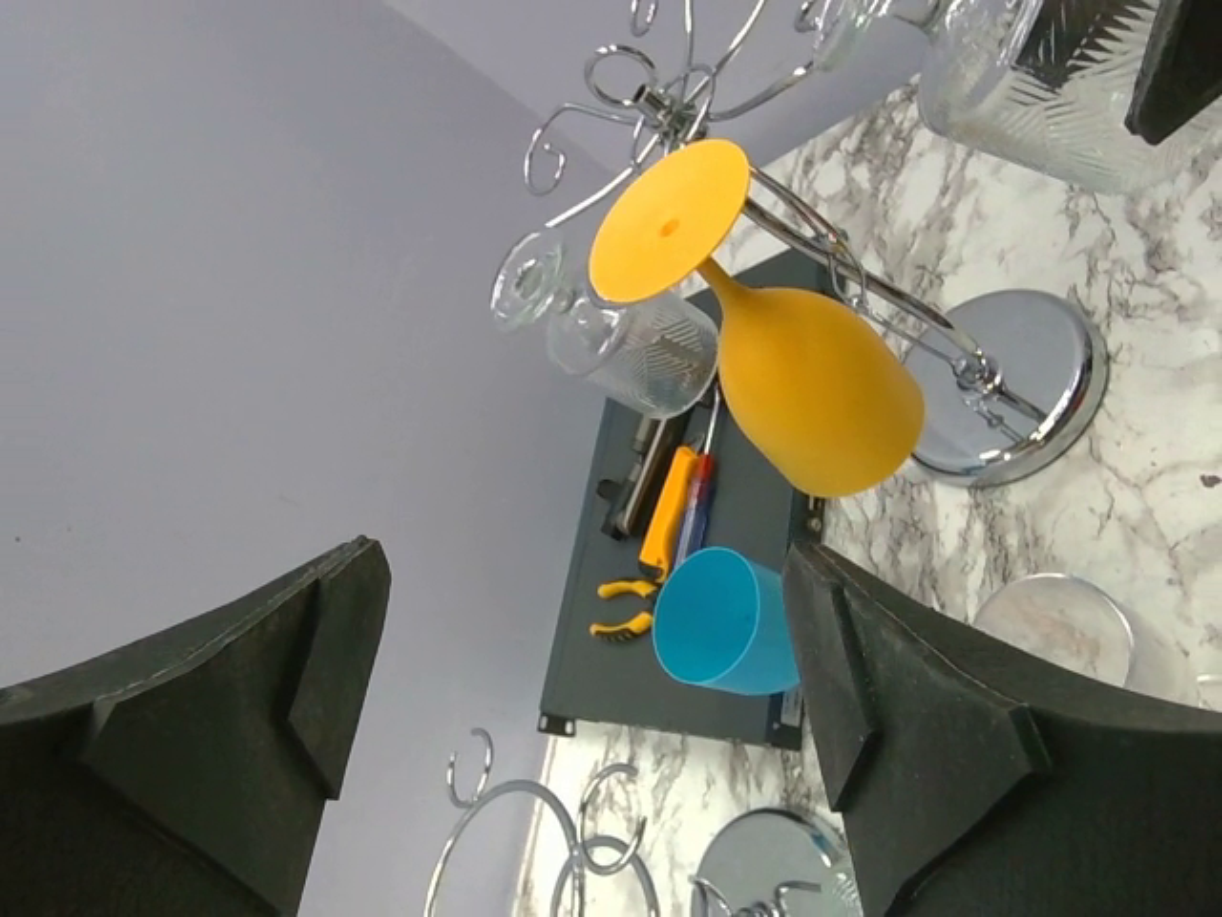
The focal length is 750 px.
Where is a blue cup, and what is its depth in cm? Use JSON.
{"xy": [718, 612], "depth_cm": 49.2}
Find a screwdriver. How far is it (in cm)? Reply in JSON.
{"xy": [701, 478], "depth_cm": 65.6}
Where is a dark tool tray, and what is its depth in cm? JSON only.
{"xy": [600, 682], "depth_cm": 68.3}
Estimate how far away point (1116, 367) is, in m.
0.476
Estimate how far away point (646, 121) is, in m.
0.360
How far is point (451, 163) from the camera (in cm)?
81.9
